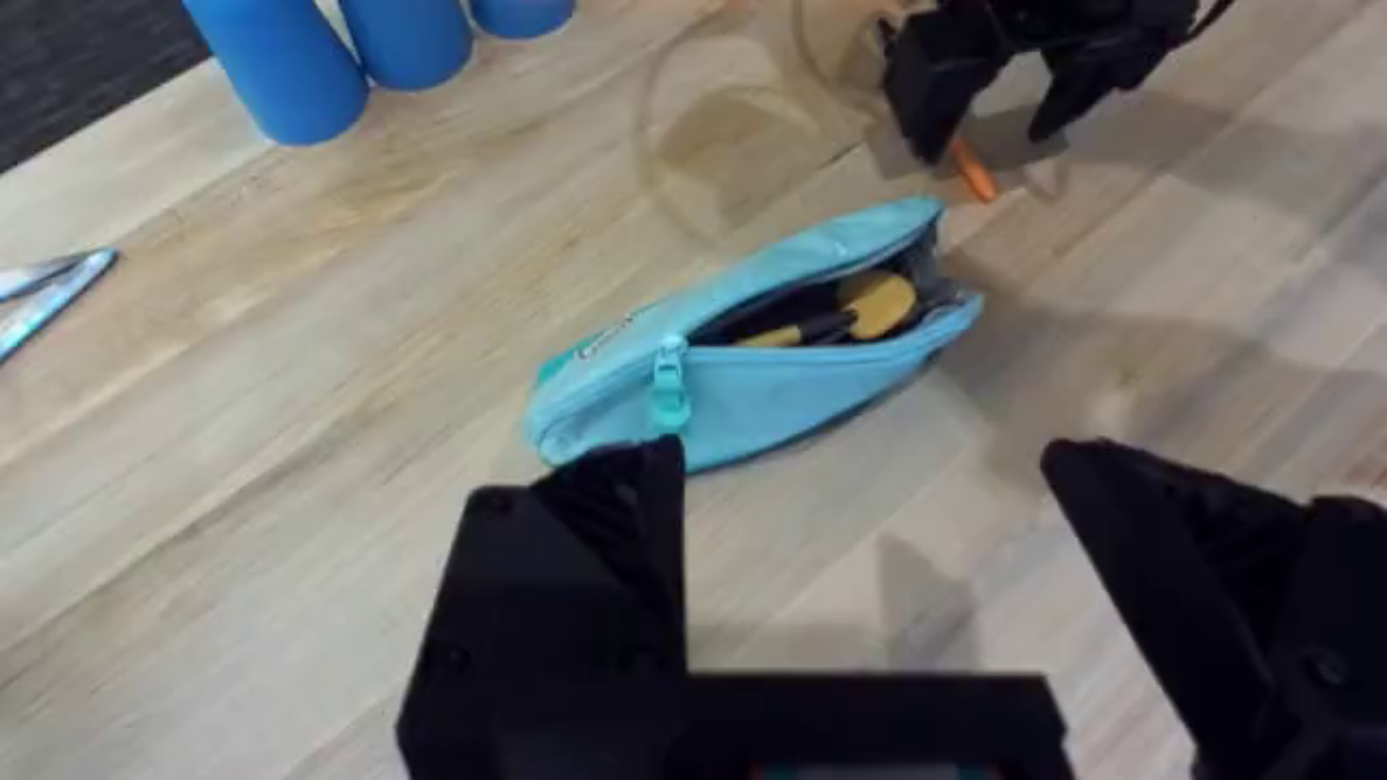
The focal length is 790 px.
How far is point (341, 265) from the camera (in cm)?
46.6
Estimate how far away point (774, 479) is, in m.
0.42
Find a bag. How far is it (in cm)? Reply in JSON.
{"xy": [757, 356], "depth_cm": 36.5}
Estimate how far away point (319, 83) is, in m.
0.47
